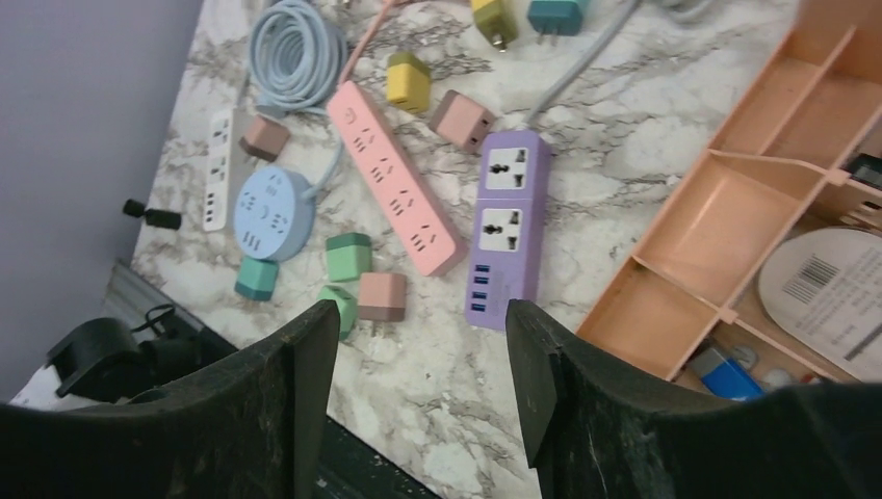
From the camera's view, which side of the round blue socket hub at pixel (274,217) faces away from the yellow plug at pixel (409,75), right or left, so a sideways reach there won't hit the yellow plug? left
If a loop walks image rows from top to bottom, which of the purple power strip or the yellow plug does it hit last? the purple power strip
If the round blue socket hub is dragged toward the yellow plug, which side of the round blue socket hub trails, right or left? left
